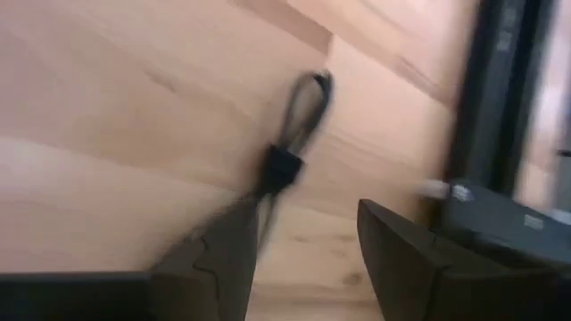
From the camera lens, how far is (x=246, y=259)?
3.30 inches

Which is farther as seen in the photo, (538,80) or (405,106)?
(538,80)

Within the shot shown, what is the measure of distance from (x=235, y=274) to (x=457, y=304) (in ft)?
0.16

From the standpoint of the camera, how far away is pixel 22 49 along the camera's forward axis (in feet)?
0.32

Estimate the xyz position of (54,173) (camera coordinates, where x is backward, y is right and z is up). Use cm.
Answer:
(-10.3, -8.2, -0.4)

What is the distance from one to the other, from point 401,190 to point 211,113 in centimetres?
13.3

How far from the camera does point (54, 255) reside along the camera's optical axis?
0.342ft

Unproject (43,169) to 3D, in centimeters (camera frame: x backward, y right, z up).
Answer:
(-10.2, -8.5, -0.3)

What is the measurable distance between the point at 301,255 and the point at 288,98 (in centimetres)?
8.3

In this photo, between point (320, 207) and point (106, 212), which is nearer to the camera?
point (106, 212)

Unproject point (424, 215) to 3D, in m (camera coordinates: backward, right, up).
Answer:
(-0.203, 0.100, -0.038)

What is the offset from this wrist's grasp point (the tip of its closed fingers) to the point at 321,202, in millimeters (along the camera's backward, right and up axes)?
(-51, 11, -4)

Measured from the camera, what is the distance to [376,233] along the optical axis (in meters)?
0.09

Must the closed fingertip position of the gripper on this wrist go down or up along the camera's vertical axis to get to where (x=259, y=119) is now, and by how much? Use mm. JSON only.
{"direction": "up", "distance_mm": 39}

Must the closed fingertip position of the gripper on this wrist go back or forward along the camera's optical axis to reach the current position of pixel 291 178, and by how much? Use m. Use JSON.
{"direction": "forward", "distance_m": 0.032}

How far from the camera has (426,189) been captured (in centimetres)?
20.1

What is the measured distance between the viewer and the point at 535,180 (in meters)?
0.26

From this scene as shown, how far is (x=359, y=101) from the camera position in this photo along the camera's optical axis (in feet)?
0.56

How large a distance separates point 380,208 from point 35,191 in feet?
0.40

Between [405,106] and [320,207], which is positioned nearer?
[320,207]

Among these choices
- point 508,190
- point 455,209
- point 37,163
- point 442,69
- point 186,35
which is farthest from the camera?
point 508,190

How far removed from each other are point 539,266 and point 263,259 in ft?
0.51

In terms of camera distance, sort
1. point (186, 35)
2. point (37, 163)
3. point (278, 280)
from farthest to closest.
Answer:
1. point (278, 280)
2. point (186, 35)
3. point (37, 163)

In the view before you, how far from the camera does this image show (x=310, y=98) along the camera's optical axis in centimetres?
15.4

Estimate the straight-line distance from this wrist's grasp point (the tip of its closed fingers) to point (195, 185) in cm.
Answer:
5.3

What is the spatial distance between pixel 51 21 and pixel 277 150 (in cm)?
9.7

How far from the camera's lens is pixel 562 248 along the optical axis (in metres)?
0.22
